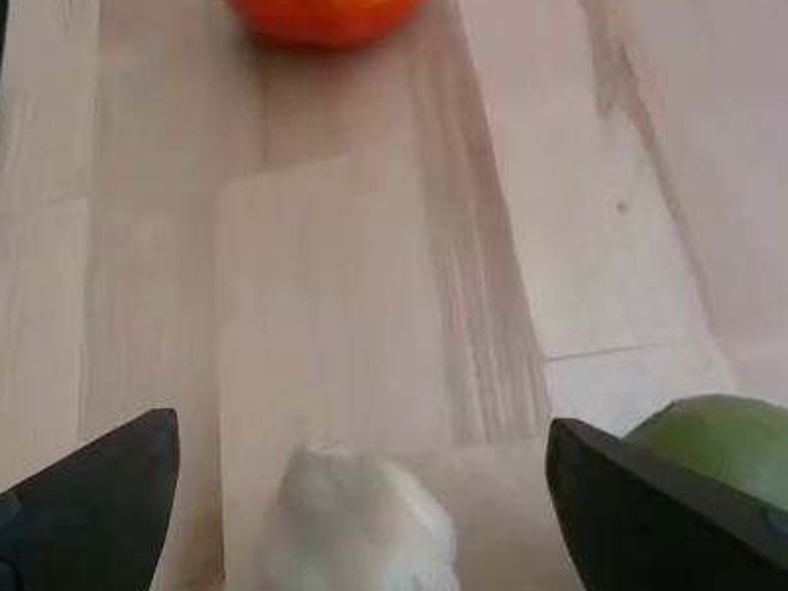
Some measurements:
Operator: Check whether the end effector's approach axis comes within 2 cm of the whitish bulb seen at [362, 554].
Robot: nope
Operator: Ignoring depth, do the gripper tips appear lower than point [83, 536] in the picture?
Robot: nope
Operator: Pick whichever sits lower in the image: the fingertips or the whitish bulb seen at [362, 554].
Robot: the whitish bulb seen at [362, 554]
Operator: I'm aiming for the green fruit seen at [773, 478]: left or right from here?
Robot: right
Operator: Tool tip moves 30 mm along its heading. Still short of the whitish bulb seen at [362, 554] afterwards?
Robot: nope
